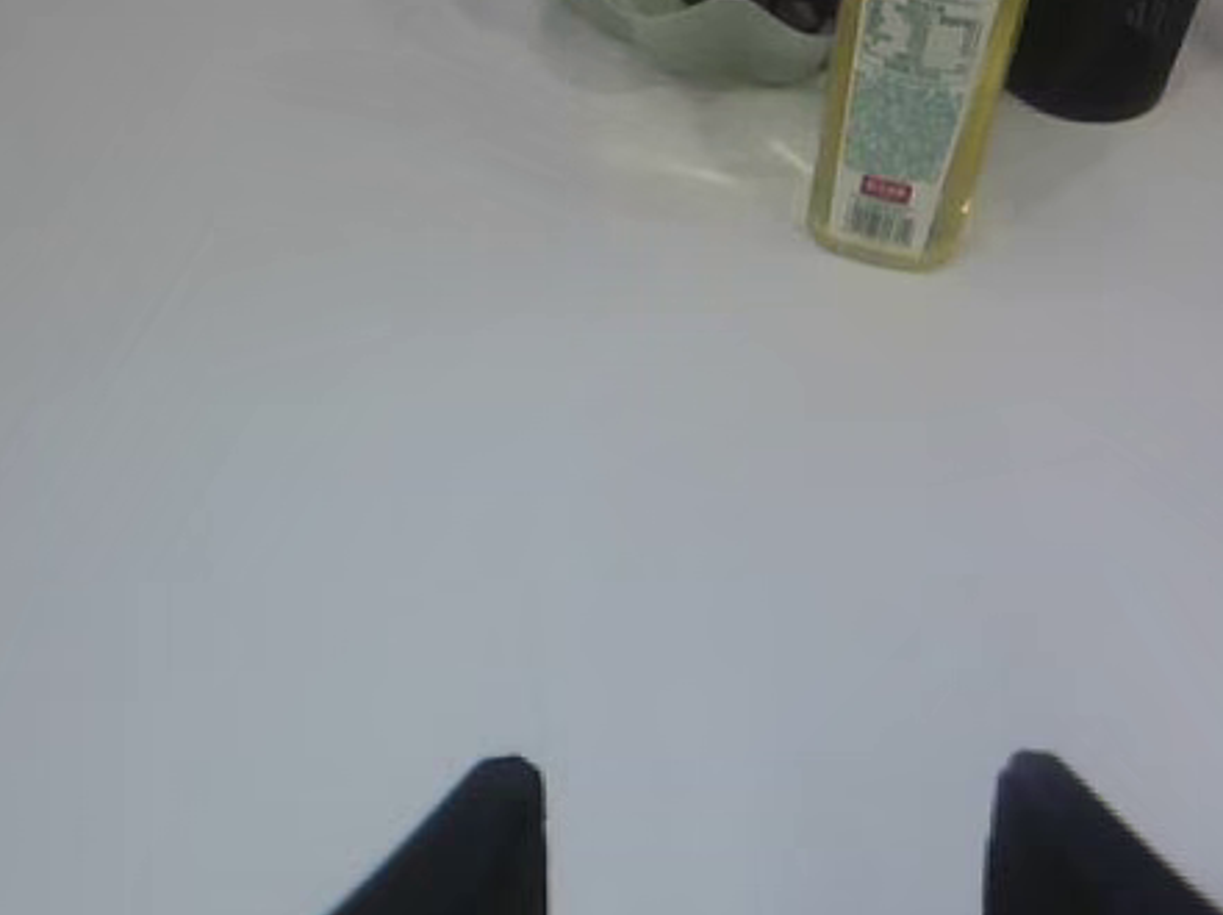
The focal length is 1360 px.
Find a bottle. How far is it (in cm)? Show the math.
Pixel: (927, 59)
Endpoints: (836, 45), (1005, 79)
Span in pixels = sqrt((1005 - 836)**2 + (79 - 45)**2) = 172 px
Actual span ~ 5.8 cm
Depth = focal length * actual span / span in pixels = 1360 * 5.8 / 172 = 45.9 cm
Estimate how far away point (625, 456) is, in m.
0.455
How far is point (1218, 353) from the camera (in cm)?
51.0
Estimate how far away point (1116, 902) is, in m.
0.092
